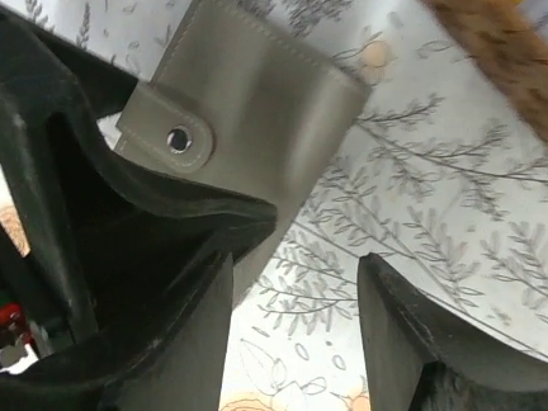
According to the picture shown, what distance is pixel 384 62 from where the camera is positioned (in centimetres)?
19.9

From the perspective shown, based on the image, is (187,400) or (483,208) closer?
(187,400)

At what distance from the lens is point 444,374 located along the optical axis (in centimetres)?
6.8

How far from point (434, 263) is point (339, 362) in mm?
54

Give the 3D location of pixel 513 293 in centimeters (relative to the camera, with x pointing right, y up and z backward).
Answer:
(8.4, -3.1, -18.8)

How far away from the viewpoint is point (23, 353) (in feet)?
0.481

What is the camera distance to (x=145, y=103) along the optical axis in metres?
0.208

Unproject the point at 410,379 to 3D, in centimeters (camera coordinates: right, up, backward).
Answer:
(2.0, -2.5, -7.9)

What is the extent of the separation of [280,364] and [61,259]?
0.138m

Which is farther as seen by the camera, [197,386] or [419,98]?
[419,98]

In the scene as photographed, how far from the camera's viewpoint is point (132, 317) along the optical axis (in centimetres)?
9.8

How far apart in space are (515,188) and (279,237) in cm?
8.9

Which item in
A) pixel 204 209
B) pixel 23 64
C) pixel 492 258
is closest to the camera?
pixel 23 64

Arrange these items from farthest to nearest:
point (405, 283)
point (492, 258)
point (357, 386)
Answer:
point (357, 386) > point (492, 258) > point (405, 283)

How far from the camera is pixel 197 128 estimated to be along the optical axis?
201 millimetres

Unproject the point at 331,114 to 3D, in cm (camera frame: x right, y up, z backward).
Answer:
(2.1, 3.3, -19.9)

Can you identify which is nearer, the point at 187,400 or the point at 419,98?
the point at 187,400

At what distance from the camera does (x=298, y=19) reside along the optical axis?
0.211 metres

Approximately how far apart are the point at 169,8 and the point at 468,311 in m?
0.170

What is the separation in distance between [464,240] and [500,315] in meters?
0.029

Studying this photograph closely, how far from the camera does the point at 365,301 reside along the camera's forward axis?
0.420 ft

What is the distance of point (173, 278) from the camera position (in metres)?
0.153

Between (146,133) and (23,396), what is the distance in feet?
0.567
